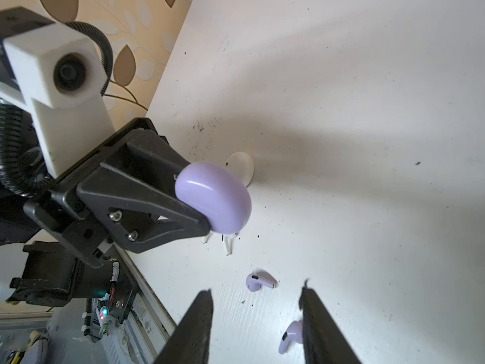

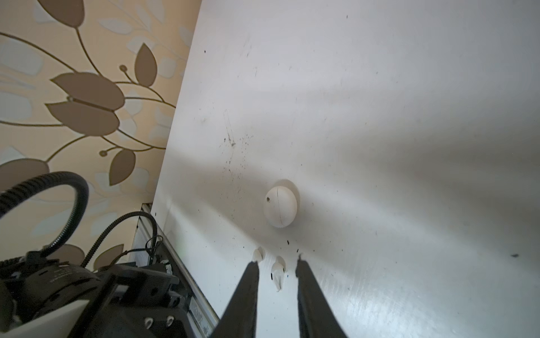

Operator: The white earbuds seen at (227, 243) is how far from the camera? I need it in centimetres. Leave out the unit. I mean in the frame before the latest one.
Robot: 28.8
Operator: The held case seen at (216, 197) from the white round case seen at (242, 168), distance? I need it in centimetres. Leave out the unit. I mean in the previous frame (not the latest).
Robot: 16.9
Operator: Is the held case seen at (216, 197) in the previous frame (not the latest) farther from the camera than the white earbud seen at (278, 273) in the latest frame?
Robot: no
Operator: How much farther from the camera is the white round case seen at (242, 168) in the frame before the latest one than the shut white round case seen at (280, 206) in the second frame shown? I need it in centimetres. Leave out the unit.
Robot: 6.1
